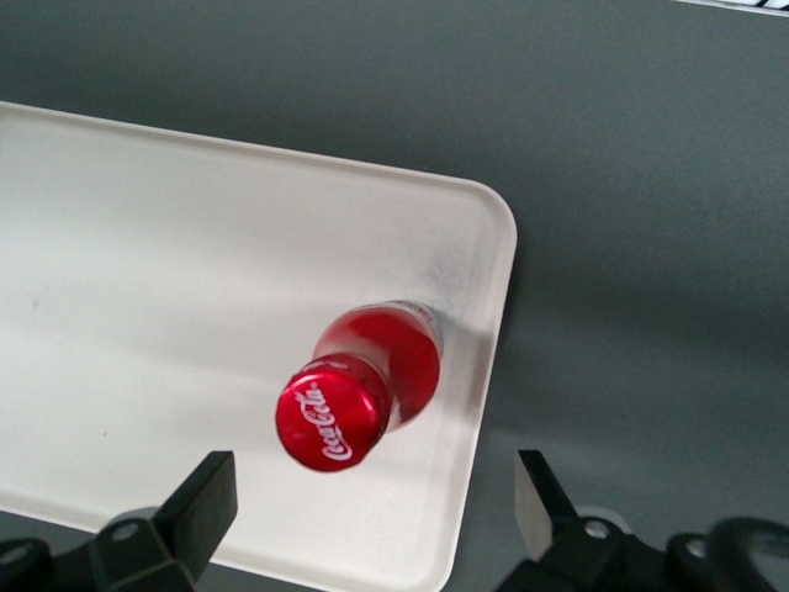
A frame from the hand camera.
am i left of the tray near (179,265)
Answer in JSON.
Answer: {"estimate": false}
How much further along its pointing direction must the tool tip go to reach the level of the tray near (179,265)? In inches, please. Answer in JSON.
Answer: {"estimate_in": 6.5}
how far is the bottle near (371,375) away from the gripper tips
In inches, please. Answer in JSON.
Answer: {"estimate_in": 1.8}
